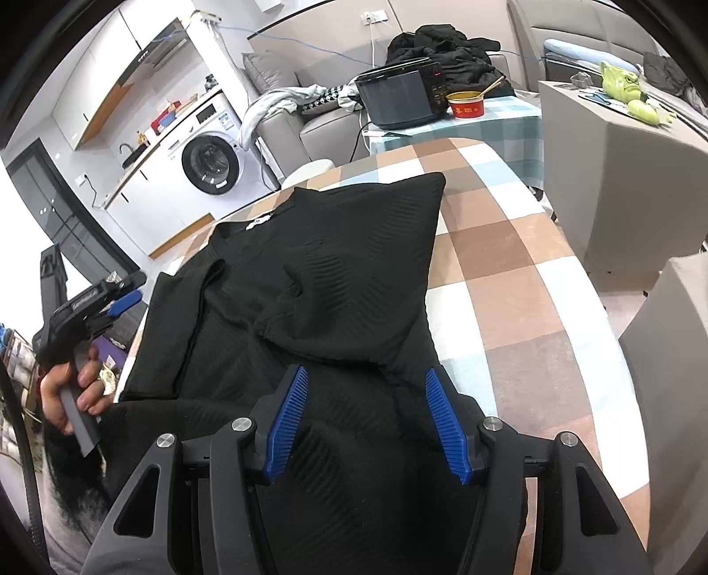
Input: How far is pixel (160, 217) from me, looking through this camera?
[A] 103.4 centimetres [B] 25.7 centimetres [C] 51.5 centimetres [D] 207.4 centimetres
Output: [D] 207.4 centimetres
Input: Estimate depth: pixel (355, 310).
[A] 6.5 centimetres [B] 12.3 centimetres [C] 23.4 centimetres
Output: [C] 23.4 centimetres
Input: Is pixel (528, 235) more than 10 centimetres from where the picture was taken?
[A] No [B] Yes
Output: [B] Yes
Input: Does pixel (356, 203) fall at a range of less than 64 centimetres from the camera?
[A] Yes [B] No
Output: [A] Yes
